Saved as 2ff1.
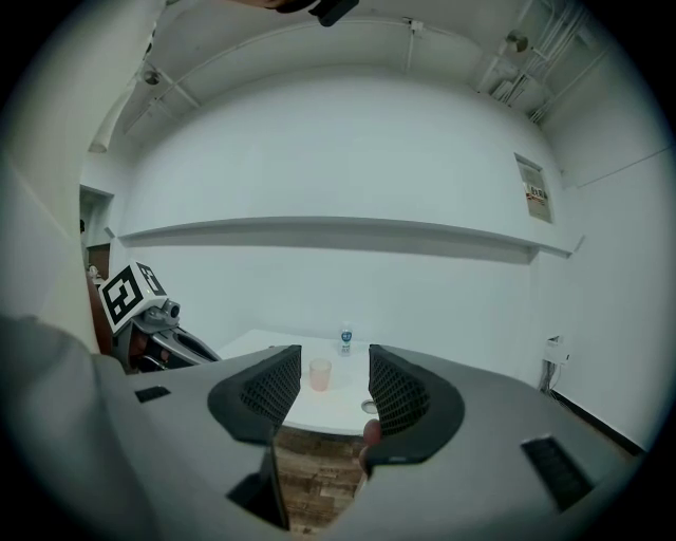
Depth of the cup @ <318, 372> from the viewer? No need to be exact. 500 mm
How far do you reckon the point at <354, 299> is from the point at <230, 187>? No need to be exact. 1147 mm
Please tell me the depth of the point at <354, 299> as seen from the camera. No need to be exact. 980 mm
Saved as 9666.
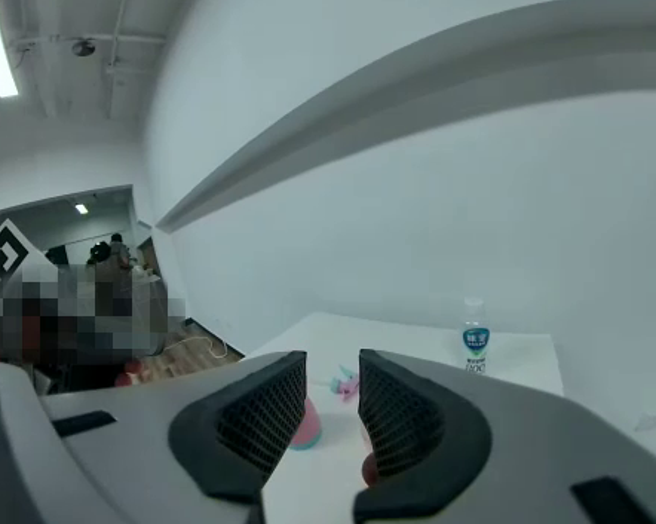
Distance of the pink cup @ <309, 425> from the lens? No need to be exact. 354 mm
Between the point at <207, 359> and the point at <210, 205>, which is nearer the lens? The point at <210, 205>
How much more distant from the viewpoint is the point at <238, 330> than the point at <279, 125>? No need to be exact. 1138 mm
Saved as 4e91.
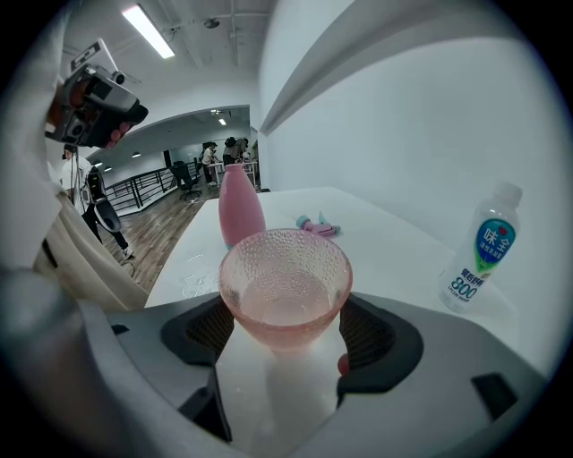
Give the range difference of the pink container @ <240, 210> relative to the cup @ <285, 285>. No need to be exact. 105 mm
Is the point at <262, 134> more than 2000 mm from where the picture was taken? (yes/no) Yes
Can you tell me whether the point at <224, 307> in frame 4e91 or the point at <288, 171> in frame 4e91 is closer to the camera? The point at <224, 307> in frame 4e91
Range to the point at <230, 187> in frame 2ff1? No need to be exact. 937 mm
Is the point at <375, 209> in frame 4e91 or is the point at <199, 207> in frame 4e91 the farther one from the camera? The point at <199, 207> in frame 4e91
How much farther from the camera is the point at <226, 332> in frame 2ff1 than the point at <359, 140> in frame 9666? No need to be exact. 427 mm
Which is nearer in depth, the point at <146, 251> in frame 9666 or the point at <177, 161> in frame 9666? The point at <177, 161> in frame 9666
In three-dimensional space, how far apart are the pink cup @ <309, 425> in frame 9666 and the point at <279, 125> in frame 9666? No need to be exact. 840 mm
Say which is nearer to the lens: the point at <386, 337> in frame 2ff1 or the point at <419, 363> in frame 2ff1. The point at <419, 363> in frame 2ff1
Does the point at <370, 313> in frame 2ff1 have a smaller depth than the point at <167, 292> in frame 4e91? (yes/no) No
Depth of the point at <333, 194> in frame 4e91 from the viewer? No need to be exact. 553 mm
